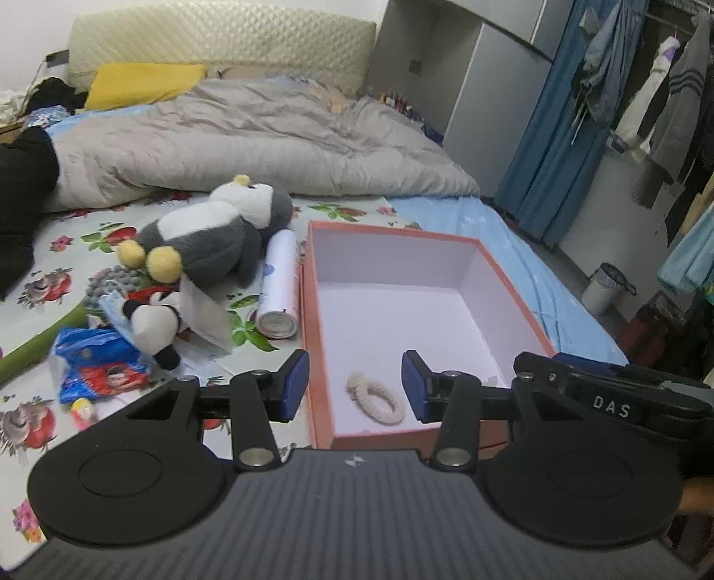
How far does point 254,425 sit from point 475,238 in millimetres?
565

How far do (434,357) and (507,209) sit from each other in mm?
2284

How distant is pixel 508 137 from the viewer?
2.060 m

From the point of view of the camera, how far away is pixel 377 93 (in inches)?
76.45

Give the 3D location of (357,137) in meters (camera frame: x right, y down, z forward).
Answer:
(0.006, -0.457, 1.006)

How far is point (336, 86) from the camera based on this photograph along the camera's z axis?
1803 mm

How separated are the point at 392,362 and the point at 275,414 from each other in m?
0.395

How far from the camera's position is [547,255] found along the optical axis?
212.3 centimetres

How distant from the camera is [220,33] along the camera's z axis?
1339 millimetres

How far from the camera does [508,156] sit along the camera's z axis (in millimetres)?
2195

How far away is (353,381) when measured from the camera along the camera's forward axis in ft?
1.353

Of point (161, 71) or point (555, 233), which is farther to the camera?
point (555, 233)

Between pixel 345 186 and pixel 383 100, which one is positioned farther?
pixel 383 100

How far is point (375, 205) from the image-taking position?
0.821 meters

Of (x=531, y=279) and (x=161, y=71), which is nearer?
(x=531, y=279)

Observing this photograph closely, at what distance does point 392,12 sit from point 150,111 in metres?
1.558

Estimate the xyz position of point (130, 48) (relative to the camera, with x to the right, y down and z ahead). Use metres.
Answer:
(-1.220, -1.248, 1.152)
